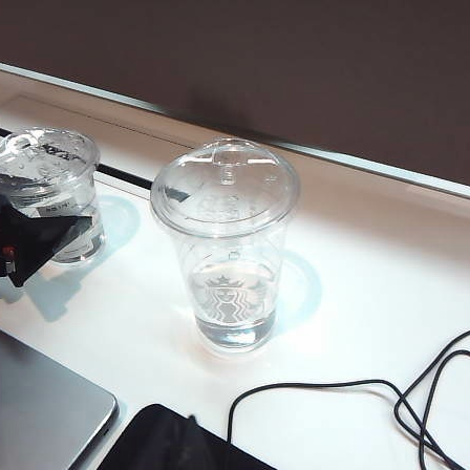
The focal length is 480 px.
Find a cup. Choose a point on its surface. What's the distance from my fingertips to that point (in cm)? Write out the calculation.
Where the fingertips would meet: at (181, 436), depth ≈ 9.6 cm
Cup: at (41, 165), depth ≈ 40.2 cm
Ahead = object depth − fingertip depth = 40.2 − 9.6 = 30.6 cm
Right of the fingertips ≈ -14.6 cm
Down from the fingertips ≈ -10.9 cm
Distance = √(ahead² + right² + down²) = √(30.6² + (-14.6)² + (-10.9)²) = 35.6 cm
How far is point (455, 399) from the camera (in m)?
0.343
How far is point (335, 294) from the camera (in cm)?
41.8
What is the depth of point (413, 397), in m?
0.345
